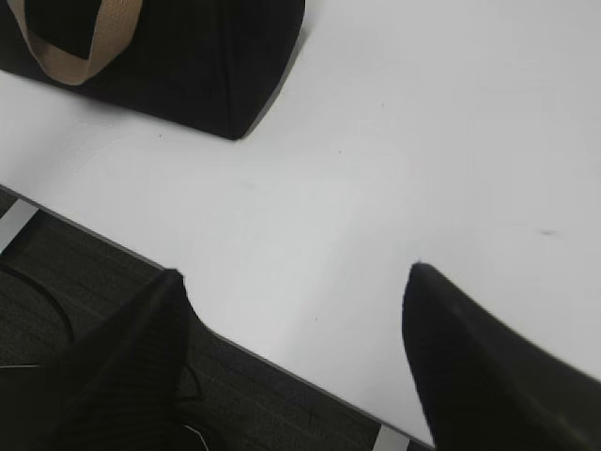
(1) Are the gripper fingertips closer than 0.4 meters to the bag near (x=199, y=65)? (Y/N)
Solution: Y.
